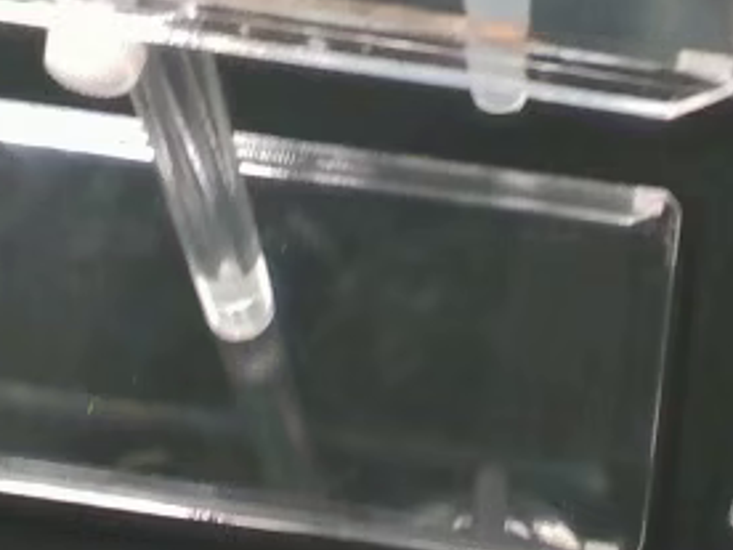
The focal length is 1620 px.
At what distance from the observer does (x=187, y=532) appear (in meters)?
0.361

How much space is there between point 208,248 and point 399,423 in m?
0.063

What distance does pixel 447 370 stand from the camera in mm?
374

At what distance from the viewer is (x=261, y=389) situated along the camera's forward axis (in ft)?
1.230

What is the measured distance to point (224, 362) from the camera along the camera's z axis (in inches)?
14.88

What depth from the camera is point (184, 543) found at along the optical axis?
360 millimetres

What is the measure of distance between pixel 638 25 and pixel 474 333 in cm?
18.1

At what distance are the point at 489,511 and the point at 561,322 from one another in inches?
1.94

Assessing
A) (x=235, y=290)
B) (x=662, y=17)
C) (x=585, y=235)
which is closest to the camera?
(x=662, y=17)

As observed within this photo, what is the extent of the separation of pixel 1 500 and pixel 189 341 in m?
0.054

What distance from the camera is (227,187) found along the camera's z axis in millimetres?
320

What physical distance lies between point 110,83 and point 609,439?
166mm

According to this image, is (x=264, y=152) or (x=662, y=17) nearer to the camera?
(x=662, y=17)

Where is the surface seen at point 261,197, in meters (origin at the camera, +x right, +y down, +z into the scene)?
(-0.025, -0.019, 0.398)

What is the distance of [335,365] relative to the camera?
0.377 m

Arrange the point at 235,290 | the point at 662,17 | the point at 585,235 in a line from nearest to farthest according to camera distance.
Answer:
the point at 662,17 → the point at 235,290 → the point at 585,235

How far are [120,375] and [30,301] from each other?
0.030 meters

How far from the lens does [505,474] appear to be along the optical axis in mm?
362

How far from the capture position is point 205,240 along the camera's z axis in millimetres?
337

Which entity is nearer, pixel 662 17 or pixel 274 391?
pixel 662 17

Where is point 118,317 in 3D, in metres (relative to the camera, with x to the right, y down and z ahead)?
(-0.058, 0.010, 0.385)

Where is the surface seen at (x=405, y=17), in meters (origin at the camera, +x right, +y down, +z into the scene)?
(0.005, -0.033, 0.207)
